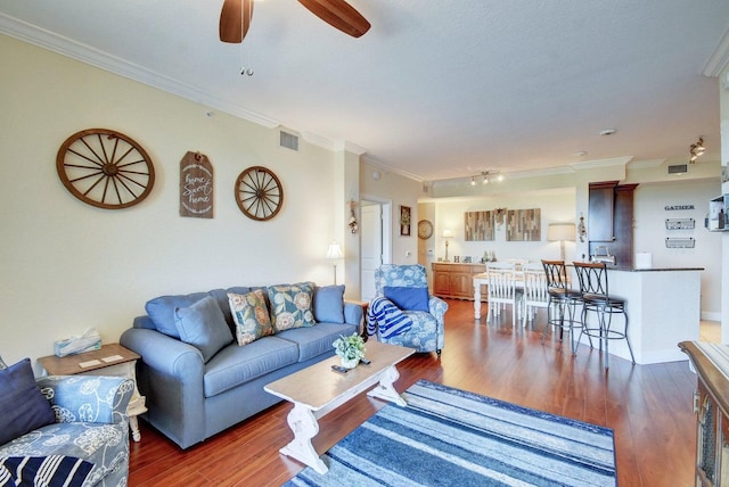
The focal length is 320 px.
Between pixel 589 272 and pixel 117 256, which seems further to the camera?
pixel 589 272

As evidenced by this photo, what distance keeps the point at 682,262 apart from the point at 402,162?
514cm

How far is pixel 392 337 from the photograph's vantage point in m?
3.60

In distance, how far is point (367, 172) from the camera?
17.2 ft

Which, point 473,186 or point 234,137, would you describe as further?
point 473,186

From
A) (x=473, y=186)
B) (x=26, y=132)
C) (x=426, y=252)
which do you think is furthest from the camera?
(x=426, y=252)

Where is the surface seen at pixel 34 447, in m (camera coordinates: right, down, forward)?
(-1.29, 0.80, 1.26)

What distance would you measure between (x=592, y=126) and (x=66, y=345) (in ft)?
17.4

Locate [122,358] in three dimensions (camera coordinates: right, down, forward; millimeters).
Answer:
(-1533, 732, 2041)

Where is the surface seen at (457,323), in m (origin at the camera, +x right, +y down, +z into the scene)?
(1.48, 1.28, 5.15)

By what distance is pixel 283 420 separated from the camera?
2.39 meters

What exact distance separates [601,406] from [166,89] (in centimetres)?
443

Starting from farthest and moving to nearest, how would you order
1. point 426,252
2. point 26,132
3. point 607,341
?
point 426,252 > point 607,341 > point 26,132

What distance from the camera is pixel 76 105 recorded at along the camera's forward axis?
2.31 metres

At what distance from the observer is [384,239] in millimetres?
5766

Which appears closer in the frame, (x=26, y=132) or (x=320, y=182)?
(x=26, y=132)

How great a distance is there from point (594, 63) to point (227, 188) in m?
3.31

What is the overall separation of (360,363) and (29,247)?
2.34 meters

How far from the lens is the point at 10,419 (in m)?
1.32

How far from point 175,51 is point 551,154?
490cm

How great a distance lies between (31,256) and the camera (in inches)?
83.4

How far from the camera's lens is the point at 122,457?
141cm

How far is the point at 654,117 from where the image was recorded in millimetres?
3430
